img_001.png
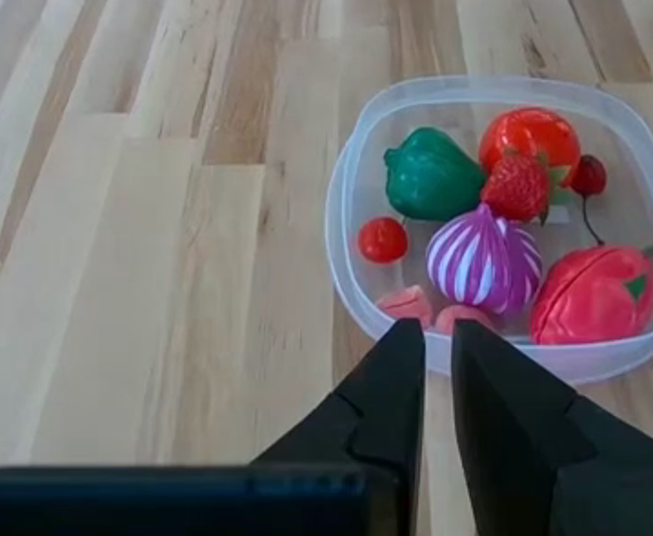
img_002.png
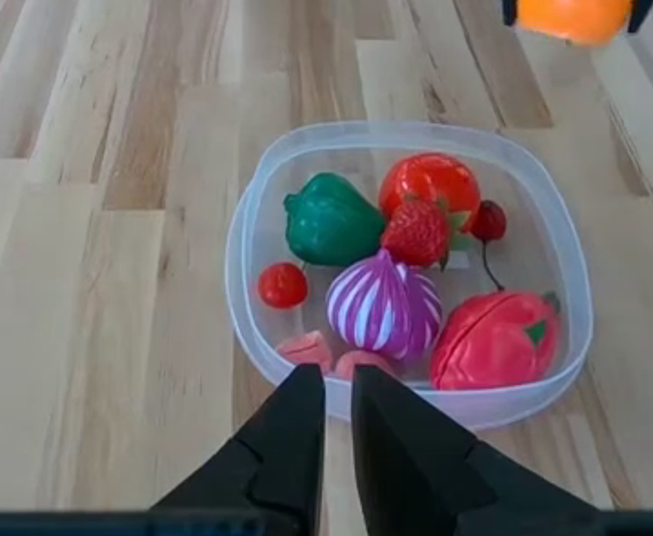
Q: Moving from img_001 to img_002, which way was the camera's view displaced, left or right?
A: Right.
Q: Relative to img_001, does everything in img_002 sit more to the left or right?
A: Left.
